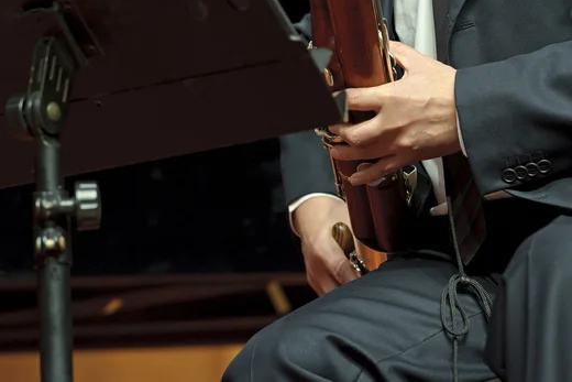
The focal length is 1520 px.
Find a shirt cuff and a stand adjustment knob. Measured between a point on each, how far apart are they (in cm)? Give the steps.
Shirt cuff: pixel (301, 202), depth ≈ 182.2 cm
Stand adjustment knob: pixel (87, 206), depth ≈ 132.3 cm
Offset across the image ≈ 20.7 cm
Depth offset = 182.2 - 132.3 = 49.9 cm
Total distance = √(offset across the image² + depth offset²) = √(20.7² + 49.9²) = 54.0 cm
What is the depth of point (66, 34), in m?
1.40
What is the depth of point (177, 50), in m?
1.40
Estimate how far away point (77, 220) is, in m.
1.33
